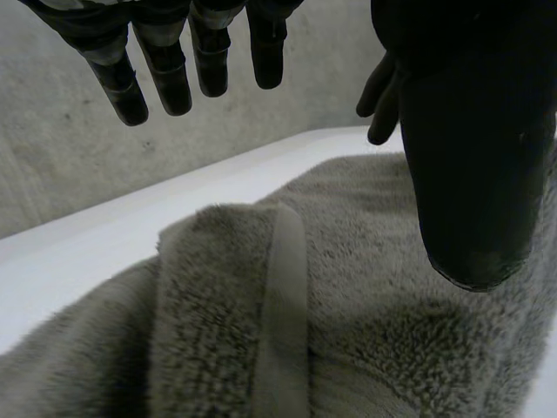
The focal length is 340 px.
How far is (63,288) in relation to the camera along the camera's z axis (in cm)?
35.3

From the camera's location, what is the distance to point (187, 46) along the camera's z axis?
66.9cm

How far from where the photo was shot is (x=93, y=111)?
57.2 cm

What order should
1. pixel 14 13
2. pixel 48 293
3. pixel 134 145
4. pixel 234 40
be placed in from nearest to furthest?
pixel 48 293 → pixel 14 13 → pixel 134 145 → pixel 234 40

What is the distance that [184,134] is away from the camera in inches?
27.07

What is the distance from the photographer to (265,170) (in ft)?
1.949

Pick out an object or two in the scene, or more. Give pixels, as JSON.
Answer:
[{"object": "hem band", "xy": [283, 297]}]

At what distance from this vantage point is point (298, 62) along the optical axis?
2.872ft

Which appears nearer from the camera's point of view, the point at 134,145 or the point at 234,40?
the point at 134,145

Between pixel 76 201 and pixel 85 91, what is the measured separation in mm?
184

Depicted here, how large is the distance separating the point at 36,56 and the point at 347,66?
0.780 metres

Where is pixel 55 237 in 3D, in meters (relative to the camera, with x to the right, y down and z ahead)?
(-0.321, 0.036, 0.485)

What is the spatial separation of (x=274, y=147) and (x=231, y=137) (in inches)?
3.96

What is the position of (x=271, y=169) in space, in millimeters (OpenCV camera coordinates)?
(-14, -74, 593)

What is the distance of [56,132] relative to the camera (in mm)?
540

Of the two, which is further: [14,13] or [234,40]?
[234,40]

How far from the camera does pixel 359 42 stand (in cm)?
103.4

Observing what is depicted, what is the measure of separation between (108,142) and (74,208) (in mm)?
127
